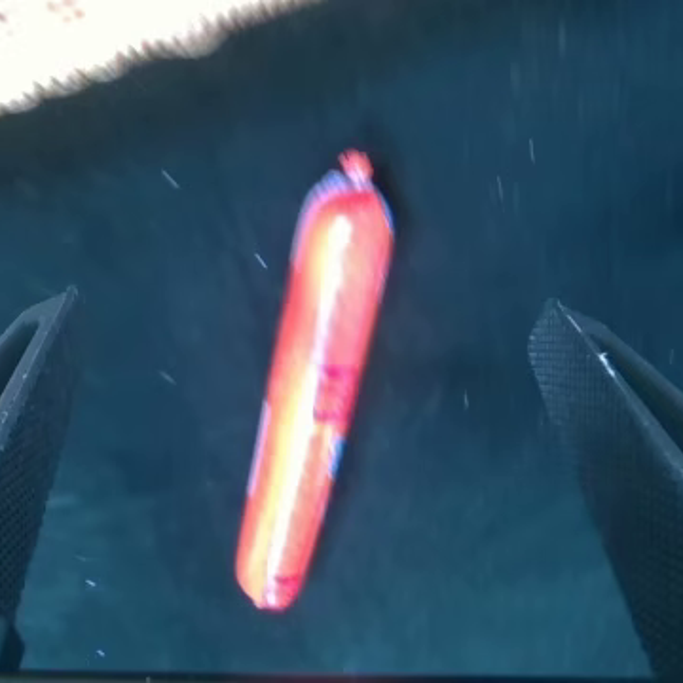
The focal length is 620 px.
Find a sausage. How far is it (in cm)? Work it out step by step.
Position in the image: (317, 380)
Opposite edges: (270, 372), (357, 389)
Size in pixels = √((357 - 270)² + (389 - 372)²) = 89 px
Real size ≈ 2.9 cm
Distance = focal length · real size / size in pixels = 620 · 2.9 / 89 = 20.2 cm
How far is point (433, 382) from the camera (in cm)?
22.4
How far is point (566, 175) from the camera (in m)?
0.188
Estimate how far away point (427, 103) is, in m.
0.180
